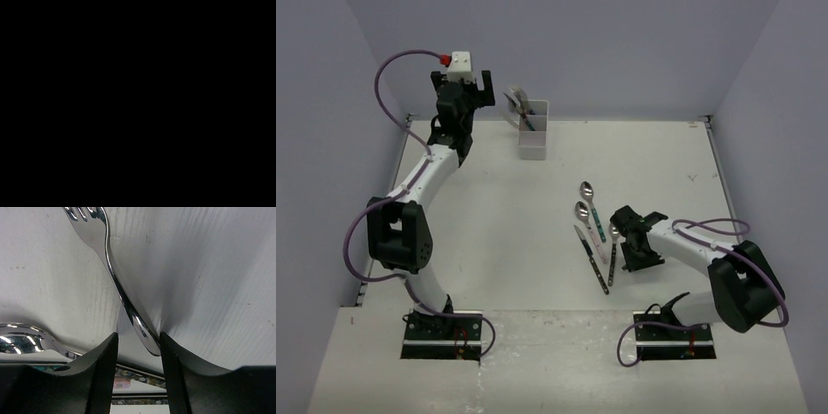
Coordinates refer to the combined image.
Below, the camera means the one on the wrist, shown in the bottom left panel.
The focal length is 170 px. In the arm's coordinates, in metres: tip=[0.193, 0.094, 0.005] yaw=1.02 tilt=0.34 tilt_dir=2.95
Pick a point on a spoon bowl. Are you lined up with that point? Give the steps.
Spoon bowl: pixel (19, 341)
Where the gripper would land: (139, 333)
Gap right in the image ≈ -0.098 m
Gap up in the image ≈ -0.001 m
Image right, in the arm's axes = (cos(yaw), sin(yaw)) = (cos(1.02), sin(1.02)) = (0.523, 0.852)
Image up, in the arm's axes = (-sin(yaw), cos(yaw)) = (-0.852, 0.523)
Move = gap right * image right + gap up * image up = -0.098 * (0.523, 0.852) + (-0.001) * (-0.852, 0.523) = (-0.050, -0.084) m
Goal = tip + move = (0.193, 0.094) + (-0.050, -0.084) = (0.143, 0.010) m
Distance to move = sqrt((-0.050)^2 + (-0.084)^2) = 0.098 m
Lined up (within 0.02 m)? 0.098 >= 0.02, so no
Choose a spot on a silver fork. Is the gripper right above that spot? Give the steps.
Silver fork: pixel (113, 272)
Where the gripper would land: (139, 333)
Gap right in the image ≈ -0.018 m
Gap up in the image ≈ 0.055 m
Image right, in the arm's axes = (cos(yaw), sin(yaw)) = (cos(1.02), sin(1.02)) = (0.523, 0.852)
Image up, in the arm's axes = (-sin(yaw), cos(yaw)) = (-0.852, 0.523)
Move = gap right * image right + gap up * image up = -0.018 * (0.523, 0.852) + 0.055 * (-0.852, 0.523) = (-0.056, 0.013) m
Goal = tip + move = (0.193, 0.094) + (-0.056, 0.013) = (0.137, 0.107) m
Distance to move = sqrt((-0.056)^2 + 0.013^2) = 0.057 m
Lined up (within 0.02 m)? 0.057 >= 0.02, so no
